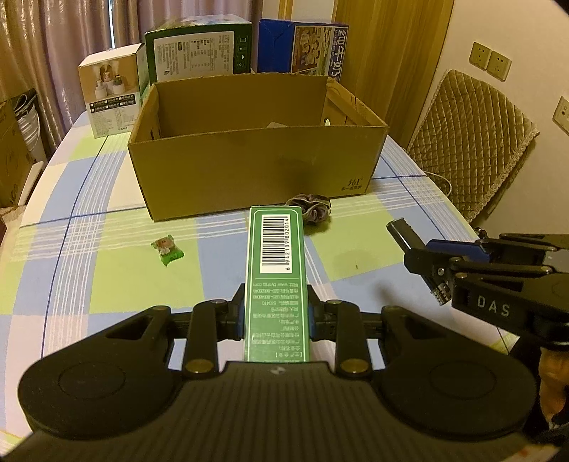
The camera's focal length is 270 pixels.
[request] Between point (274, 18) and point (413, 55), which is nearer the lens?
[reply] Point (413, 55)
[request] Can you tell how far point (199, 362) is from the camera? No need to be exact.
[reply] Around 0.06 meters
[request] Ranking point (185, 220) and point (472, 205) by distance from the camera, which comes out farther?
[reply] Point (472, 205)
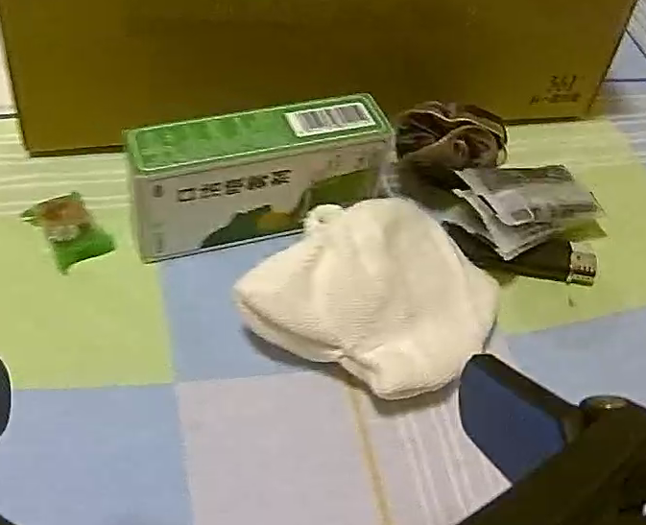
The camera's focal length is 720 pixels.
[request] Between point (548, 293) and point (549, 132), which is nearer the lens?
[reply] Point (548, 293)
[request] Can you tell how far point (643, 294) is from the camera? No need to be exact.
[reply] Around 0.35 meters
[request] Ranking point (490, 9) and point (572, 107) by distance from the camera, which comes out farther?
[reply] Point (572, 107)
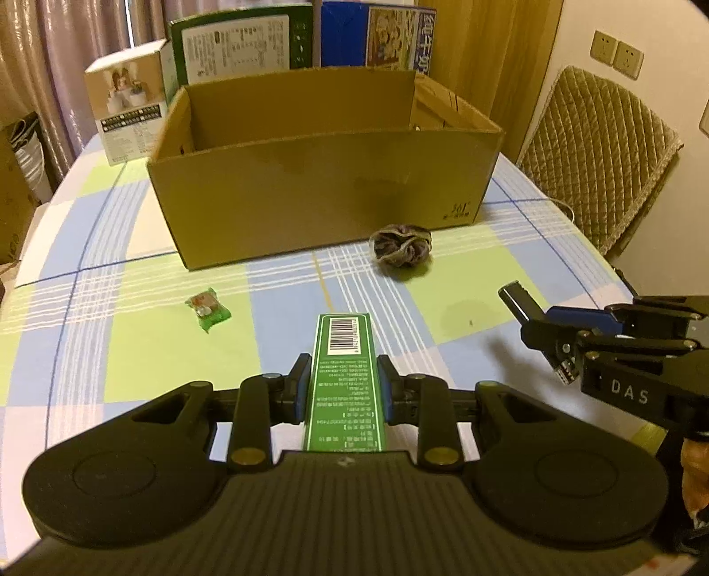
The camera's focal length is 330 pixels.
[request] Between point (251, 348) and point (604, 110), which is nearer the lens?
[reply] Point (251, 348)
[request] Can you tell how far point (223, 118) is from the camera? No need to be exact.
[reply] Around 0.39 meters
[request] Ranking point (333, 250) and point (464, 9) by distance from the camera, which comes out farther?
[reply] Point (464, 9)
